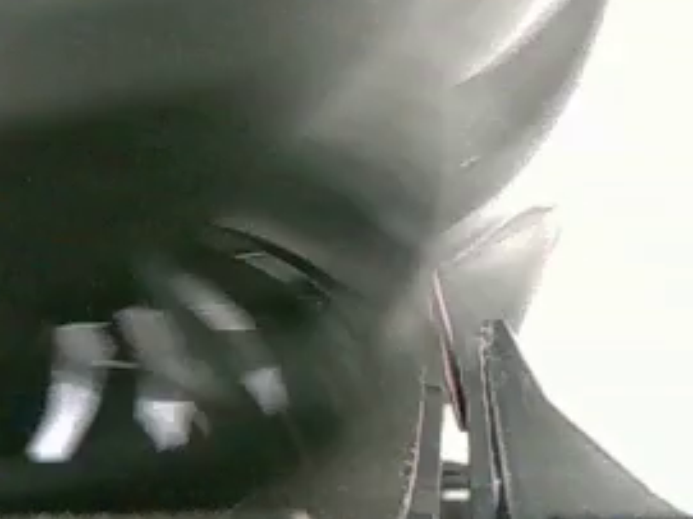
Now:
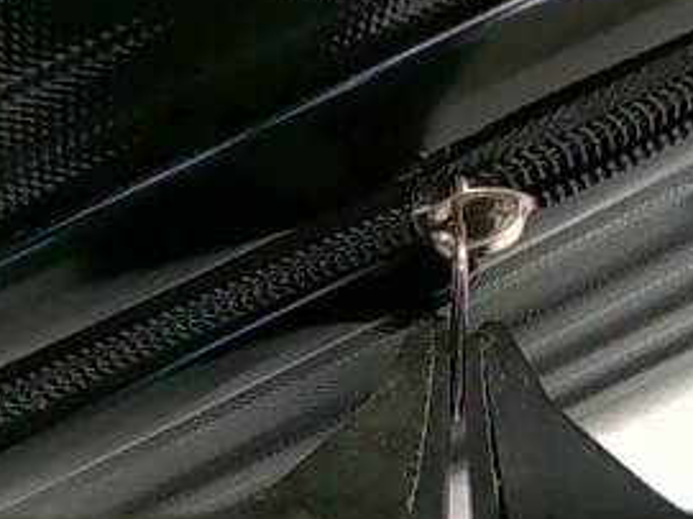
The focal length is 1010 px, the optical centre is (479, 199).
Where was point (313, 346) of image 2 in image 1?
out of view
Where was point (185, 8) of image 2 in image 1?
out of view
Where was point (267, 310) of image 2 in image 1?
out of view
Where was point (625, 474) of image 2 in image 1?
on the gripper
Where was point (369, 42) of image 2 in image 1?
out of view
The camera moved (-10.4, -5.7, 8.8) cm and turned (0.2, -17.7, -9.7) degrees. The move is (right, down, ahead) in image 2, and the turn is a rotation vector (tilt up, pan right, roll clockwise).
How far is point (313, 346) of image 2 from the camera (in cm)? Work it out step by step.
Same point in image 1: out of view, so can't triangulate
Depth: about 14.5 cm
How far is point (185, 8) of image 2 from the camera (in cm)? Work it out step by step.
Same point in image 1: out of view, so can't triangulate
Depth: about 10.5 cm
